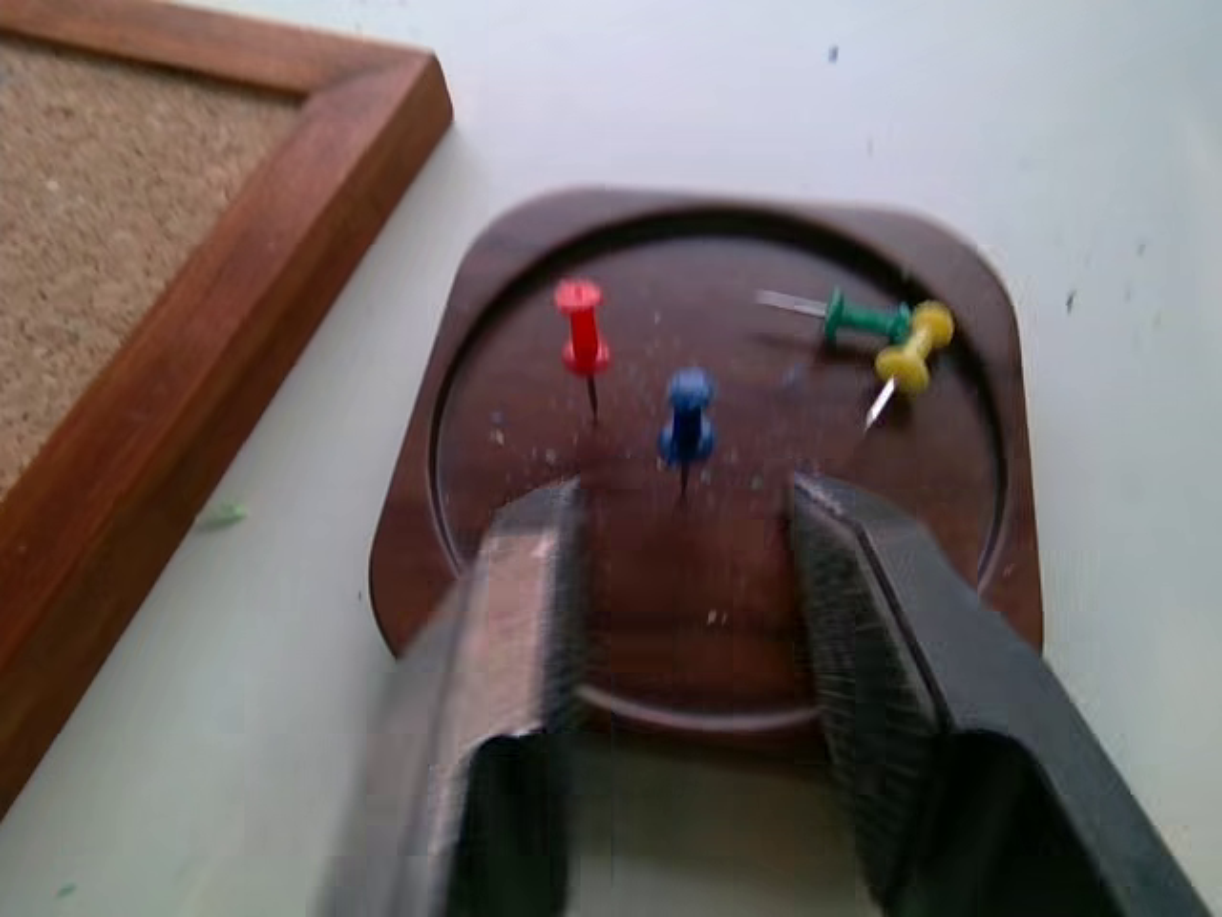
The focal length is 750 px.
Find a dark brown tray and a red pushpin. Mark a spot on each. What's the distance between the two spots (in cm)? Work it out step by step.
Dark brown tray: at (697, 654), depth ≈ 9.8 cm
Red pushpin: at (587, 354), depth ≈ 11.0 cm
Gap in the image plane ≈ 4.3 cm
Depth gap = 11.0 - 9.8 = 1.2 cm
Total distance = √(gap in the image plane² + depth gap²) = √(4.3² + 1.2²) = 4.5 cm
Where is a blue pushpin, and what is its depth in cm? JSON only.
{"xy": [690, 438], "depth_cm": 10.8}
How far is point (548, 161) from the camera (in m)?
0.16
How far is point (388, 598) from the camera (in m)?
0.10
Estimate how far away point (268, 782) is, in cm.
10.2
